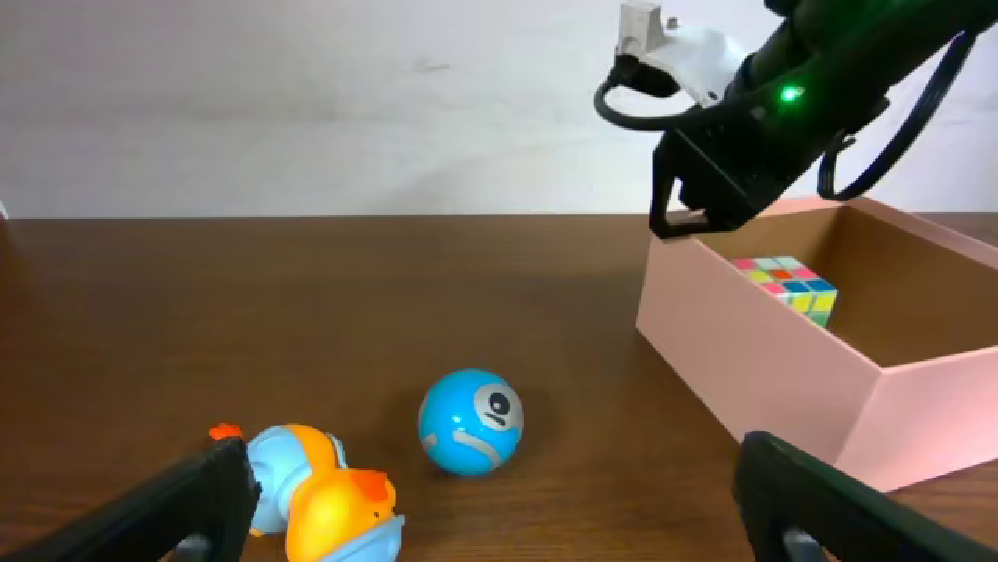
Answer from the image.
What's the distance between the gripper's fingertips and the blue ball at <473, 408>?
Looks like 170 mm.
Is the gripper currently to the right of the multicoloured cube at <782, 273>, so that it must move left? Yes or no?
no
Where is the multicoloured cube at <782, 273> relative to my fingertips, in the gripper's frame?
The gripper should go 213 mm to the right, 90 mm down and 274 mm forward.
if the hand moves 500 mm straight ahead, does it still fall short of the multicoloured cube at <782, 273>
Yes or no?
no
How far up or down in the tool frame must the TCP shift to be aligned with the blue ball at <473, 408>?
In gripper coordinates, the vertical correction needed to align with the blue ball at <473, 408> is 101 mm down.
